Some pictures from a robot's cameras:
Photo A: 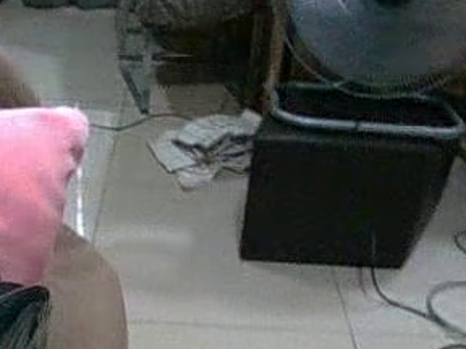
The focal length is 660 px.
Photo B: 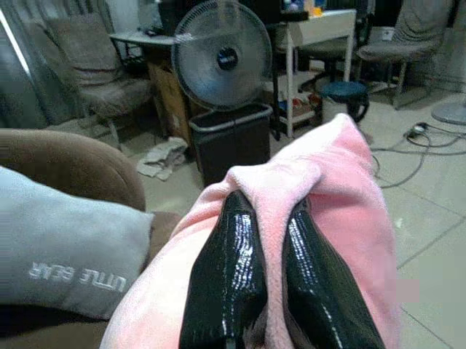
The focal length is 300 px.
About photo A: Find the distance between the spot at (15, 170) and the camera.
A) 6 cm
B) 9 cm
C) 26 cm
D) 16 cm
C) 26 cm
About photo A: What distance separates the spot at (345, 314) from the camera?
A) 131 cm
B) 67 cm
A) 131 cm
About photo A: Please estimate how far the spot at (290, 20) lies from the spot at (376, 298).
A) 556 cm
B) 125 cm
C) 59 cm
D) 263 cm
C) 59 cm
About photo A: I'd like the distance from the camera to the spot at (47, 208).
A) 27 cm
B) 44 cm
A) 27 cm
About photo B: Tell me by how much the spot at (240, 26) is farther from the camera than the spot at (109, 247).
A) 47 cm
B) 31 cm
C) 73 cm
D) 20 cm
C) 73 cm
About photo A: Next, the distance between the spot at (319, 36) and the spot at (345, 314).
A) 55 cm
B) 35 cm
A) 55 cm
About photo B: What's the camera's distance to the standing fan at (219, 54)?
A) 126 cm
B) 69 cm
A) 126 cm
